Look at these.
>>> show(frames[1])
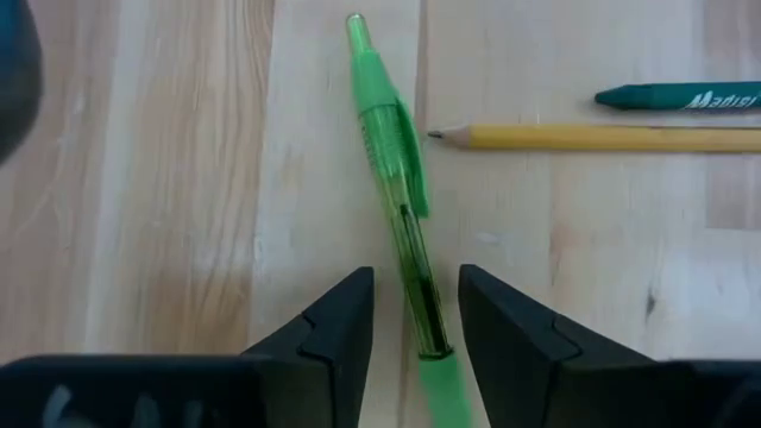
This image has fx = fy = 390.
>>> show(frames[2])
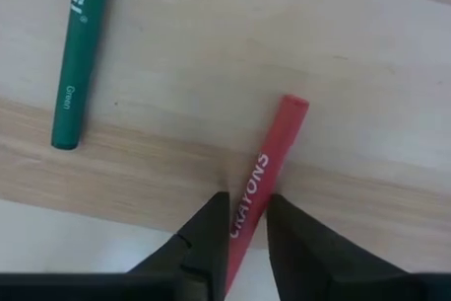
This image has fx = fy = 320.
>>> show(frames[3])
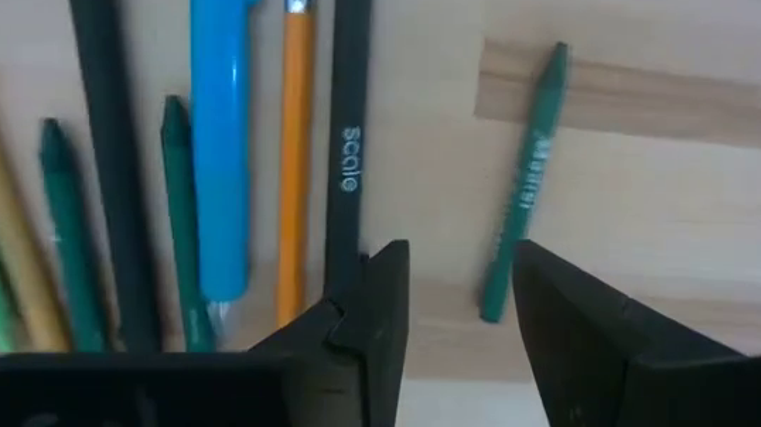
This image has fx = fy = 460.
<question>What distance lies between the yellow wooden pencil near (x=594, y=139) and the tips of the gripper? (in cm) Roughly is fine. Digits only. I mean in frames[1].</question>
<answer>7</answer>
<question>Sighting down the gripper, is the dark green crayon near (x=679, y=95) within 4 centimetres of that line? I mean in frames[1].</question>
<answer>no</answer>
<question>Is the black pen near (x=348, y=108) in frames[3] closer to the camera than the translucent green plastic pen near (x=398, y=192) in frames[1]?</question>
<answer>no</answer>
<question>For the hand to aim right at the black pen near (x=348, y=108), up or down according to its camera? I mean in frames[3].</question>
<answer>up</answer>
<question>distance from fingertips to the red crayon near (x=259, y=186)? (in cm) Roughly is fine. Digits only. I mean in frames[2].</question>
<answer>1</answer>
